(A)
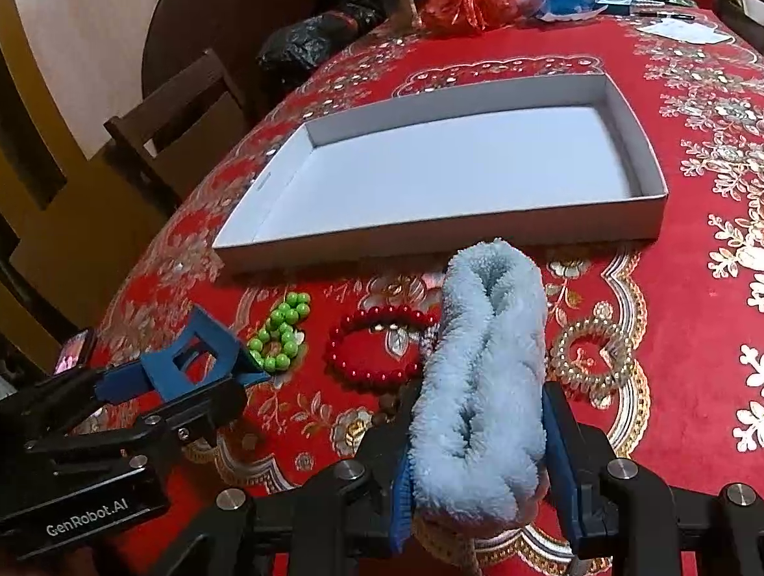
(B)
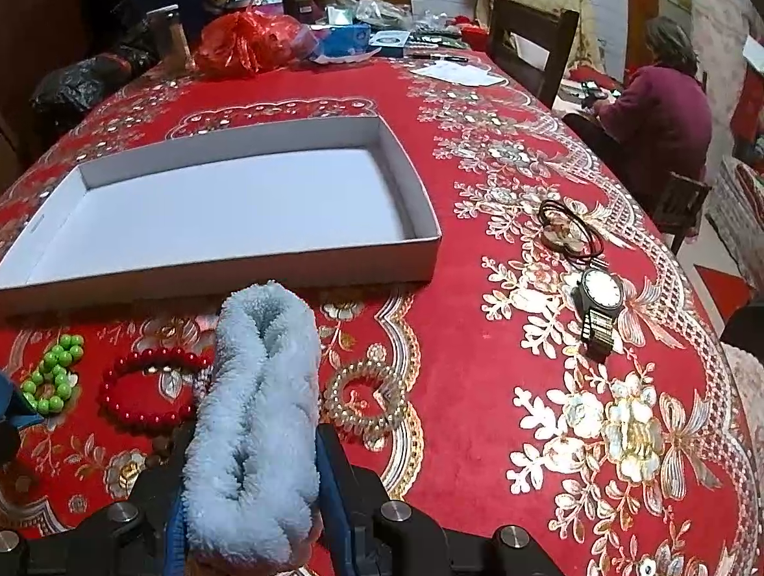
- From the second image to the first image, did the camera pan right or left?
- left
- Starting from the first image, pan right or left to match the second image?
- right
